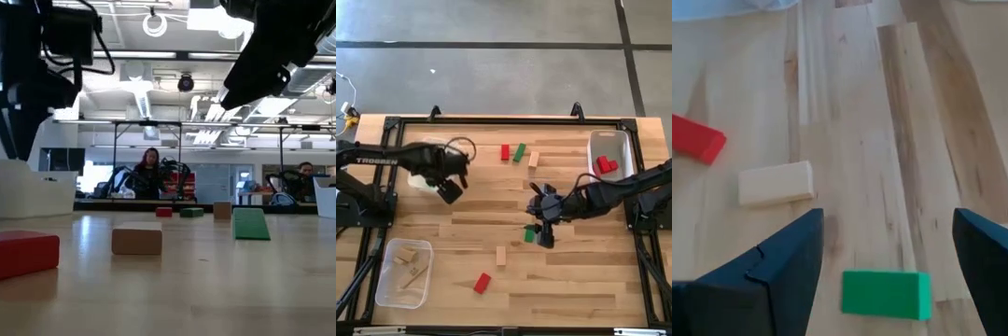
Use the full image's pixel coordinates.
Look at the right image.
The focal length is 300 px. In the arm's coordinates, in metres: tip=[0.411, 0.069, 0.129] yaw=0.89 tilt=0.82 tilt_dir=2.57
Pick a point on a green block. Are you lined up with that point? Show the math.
Green block: at (885, 294)
Going straight down, the gripper lands at: (898, 267)
Gap right in the picture ≈ -0.010 m
Gap up in the picture ≈ -0.017 m
Picture right, in the arm's axes = (cos(yaw), sin(yaw)) = (cos(0.89), sin(0.89)) = (0.629, 0.777)
Picture up, in the arm's axes = (-sin(yaw), cos(yaw)) = (-0.777, 0.629)
Move = gap right · picture right + gap up · picture up = -0.010 · (0.629, 0.777) + (-0.017) · (-0.777, 0.629) = (0.007, -0.018) m
New position = tip + move = (0.411, 0.069) + (0.007, -0.018) = (0.418, 0.051) m
Length of the move = √(0.007² + (-0.018)²) = 0.019 m
Lined up (within 0.02 m)? 0.019 < 0.02, so yes
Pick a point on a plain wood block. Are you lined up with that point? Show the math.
Plain wood block: at (776, 183)
Going straight down, the gripper lands at: (898, 267)
Gap right in the picture ≈ -0.099 m
Gap up in the picture ≈ 0.069 m
Picture right, in the arm's axes = (cos(yaw), sin(yaw)) = (cos(0.89), sin(0.89)) = (0.629, 0.777)
Picture up, in the arm's axes = (-sin(yaw), cos(yaw)) = (-0.777, 0.629)
Move = gap right · picture right + gap up · picture up = -0.099 · (0.629, 0.777) + 0.069 · (-0.777, 0.629) = (-0.116, -0.034) m
New position = tip + move = (0.411, 0.069) + (-0.116, -0.034) = (0.295, 0.035) m
Length of the move = √((-0.116)² + (-0.034)²) = 0.121 m
Lined up (within 0.02 m)? 0.121 ≥ 0.02, so no
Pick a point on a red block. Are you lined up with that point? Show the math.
Red block: at (690, 138)
Going straight down, the gripper lands at: (898, 267)
Gap right in the picture ≈ -0.187 m
Gap up in the picture ≈ 0.116 m
Picture right, in the arm's axes = (cos(yaw), sin(yaw)) = (cos(0.89), sin(0.89)) = (0.629, 0.777)
Picture up, in the arm's axes = (-sin(yaw), cos(yaw)) = (-0.777, 0.629)
Move = gap right · picture right + gap up · picture up = -0.187 · (0.629, 0.777) + 0.116 · (-0.777, 0.629) = (-0.208, -0.072) m
New position = tip + move = (0.411, 0.069) + (-0.208, -0.072) = (0.203, -0.003) m
Length of the move = √((-0.208)² + (-0.072)²) = 0.220 m
Lined up (within 0.02 m)? 0.220 ≥ 0.02, so no
